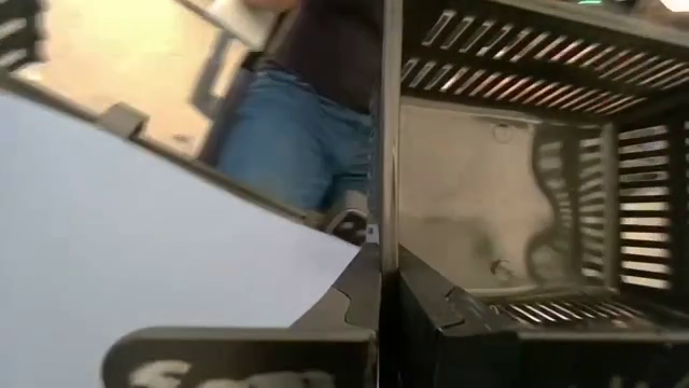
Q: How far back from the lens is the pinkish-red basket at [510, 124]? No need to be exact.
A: no pinkish-red basket in this image
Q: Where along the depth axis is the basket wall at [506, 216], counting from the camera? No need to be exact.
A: 207 millimeters
